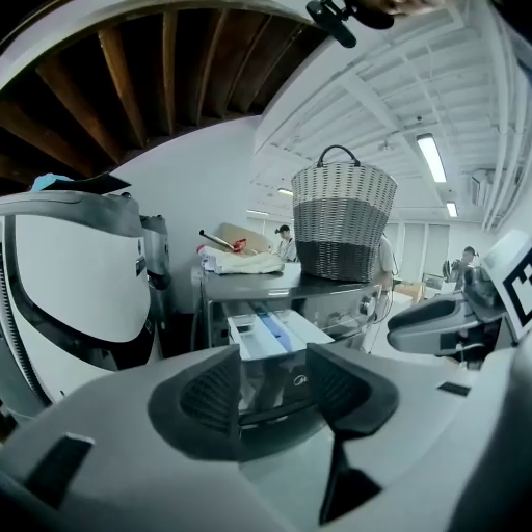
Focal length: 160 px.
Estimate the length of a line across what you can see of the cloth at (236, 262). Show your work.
True size ≈ 29.8 cm
Opposite edges: (202, 259), (282, 268)
Size in the image = √((282 - 202)² + (268 - 259)²) = 81 px
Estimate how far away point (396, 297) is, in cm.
221.2
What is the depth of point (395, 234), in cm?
440.2
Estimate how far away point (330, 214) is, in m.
0.502
